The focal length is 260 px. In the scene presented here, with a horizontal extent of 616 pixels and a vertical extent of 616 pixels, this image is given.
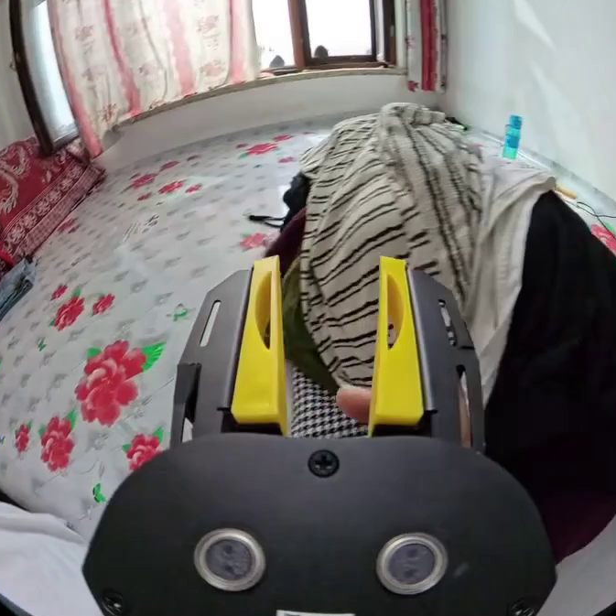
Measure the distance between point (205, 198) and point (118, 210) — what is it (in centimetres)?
68.0

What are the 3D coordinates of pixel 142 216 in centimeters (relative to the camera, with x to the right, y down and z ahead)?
(-90.7, -46.2, 117.6)

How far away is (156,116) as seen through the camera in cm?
154.5

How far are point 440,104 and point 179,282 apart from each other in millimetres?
2851

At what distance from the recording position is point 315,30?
4.674 feet

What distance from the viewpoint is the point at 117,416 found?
51.0cm

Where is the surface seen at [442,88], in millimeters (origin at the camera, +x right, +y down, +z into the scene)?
(1329, -2055, 1694)

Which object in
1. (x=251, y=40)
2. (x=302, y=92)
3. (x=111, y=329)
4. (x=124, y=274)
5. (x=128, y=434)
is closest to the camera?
(x=128, y=434)

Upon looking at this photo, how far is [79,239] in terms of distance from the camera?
1150 millimetres

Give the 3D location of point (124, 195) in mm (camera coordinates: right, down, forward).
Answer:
(-1304, -736, 1436)

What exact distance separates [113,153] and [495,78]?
3.369m

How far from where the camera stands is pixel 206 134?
1800 mm

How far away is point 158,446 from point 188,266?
584mm

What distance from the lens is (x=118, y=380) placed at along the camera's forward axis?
57.2 centimetres

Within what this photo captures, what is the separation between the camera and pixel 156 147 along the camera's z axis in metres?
1.769

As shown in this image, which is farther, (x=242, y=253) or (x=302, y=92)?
(x=302, y=92)

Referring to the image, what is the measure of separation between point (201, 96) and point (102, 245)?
1.474 metres

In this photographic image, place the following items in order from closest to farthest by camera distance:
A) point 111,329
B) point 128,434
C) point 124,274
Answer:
point 128,434 < point 111,329 < point 124,274

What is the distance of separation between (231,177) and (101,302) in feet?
3.221

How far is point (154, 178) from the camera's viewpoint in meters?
1.527

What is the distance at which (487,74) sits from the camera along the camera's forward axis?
120.3 centimetres

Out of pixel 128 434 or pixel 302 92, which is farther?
pixel 302 92

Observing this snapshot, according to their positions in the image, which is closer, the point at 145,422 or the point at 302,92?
the point at 145,422
